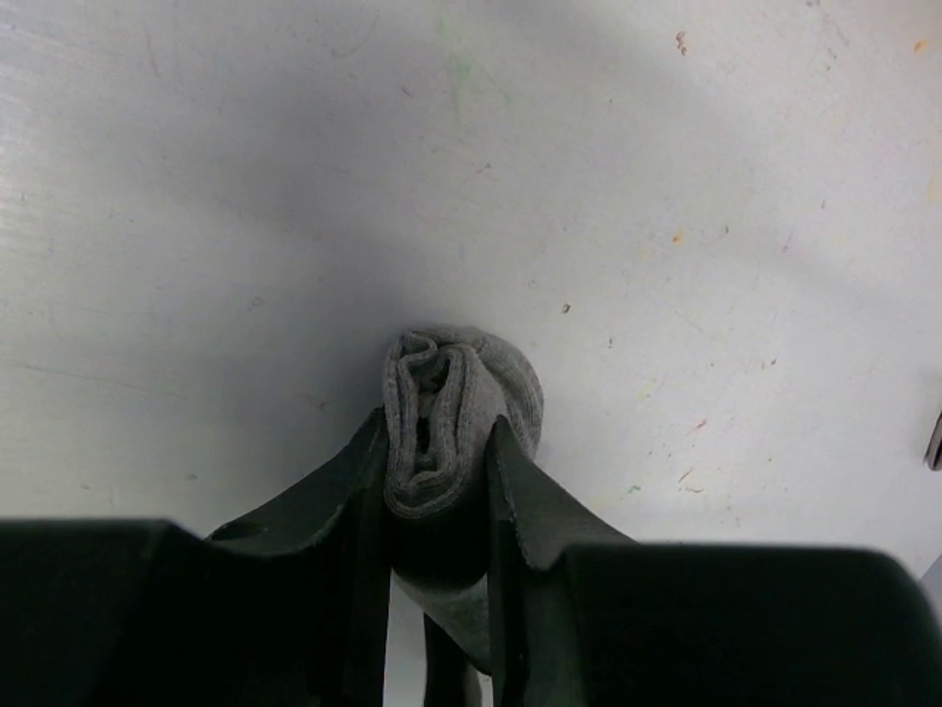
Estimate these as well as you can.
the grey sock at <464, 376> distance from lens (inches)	6
